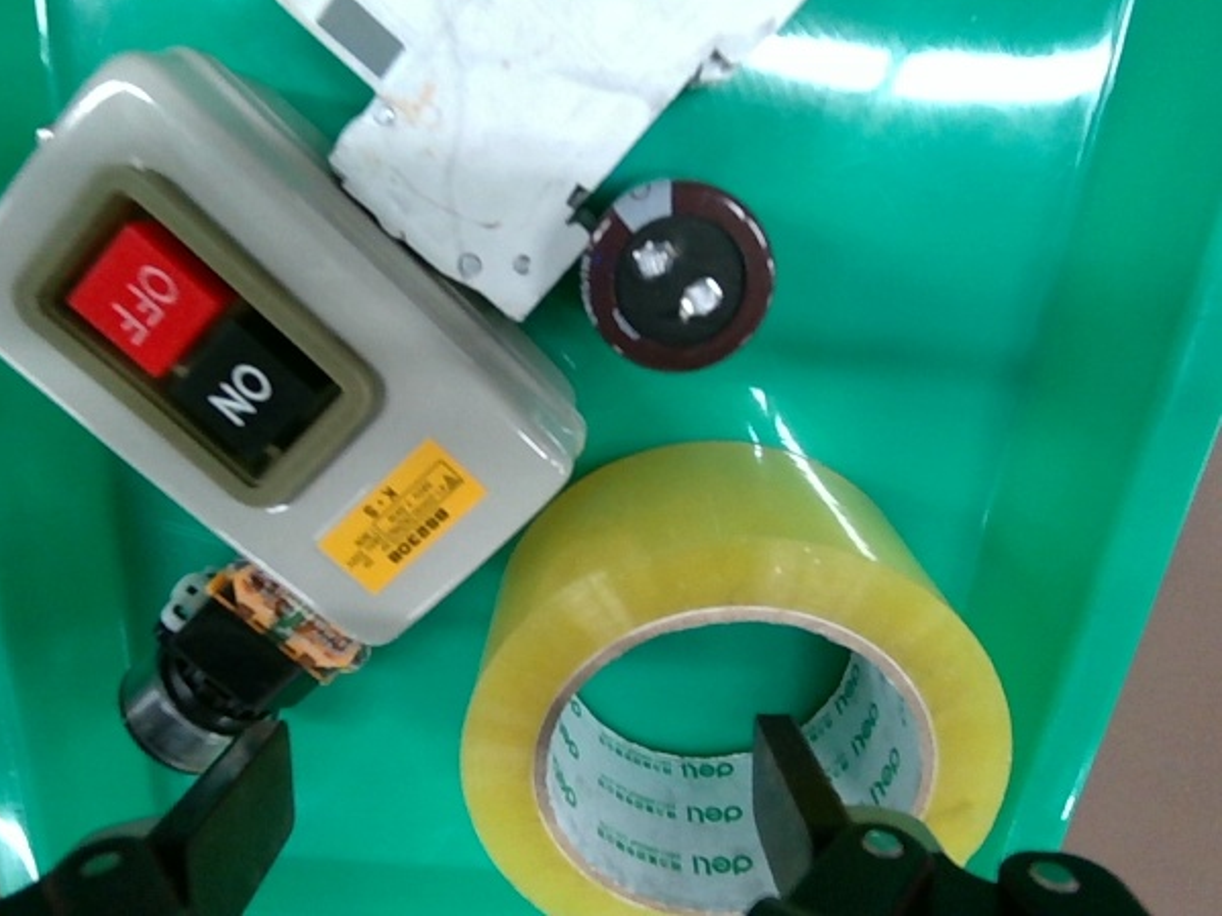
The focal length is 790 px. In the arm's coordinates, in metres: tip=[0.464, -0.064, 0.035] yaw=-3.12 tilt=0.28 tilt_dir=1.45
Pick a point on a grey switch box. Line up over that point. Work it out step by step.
Grey switch box: pixel (251, 345)
Where the gripper would land: (525, 734)
Gap right in the image ≈ -0.038 m
Gap up in the image ≈ 0.086 m
Image right, in the arm's axes = (cos(yaw), sin(yaw)) = (cos(-3.12), sin(-3.12)) = (-1.000, -0.022)
Image up, in the arm's axes = (-sin(yaw), cos(yaw)) = (0.022, -1.000)
Move = gap right · image right + gap up · image up = -0.038 · (-1.000, -0.022) + 0.086 · (0.022, -1.000) = (0.040, -0.085) m
Target = tip + move = (0.464, -0.064) + (0.040, -0.085) = (0.504, -0.149) m
Distance to move = √(0.040² + (-0.085)²) = 0.094 m
Lined up to begin with (within 0.02 m)? 0.094 ≥ 0.02, so no
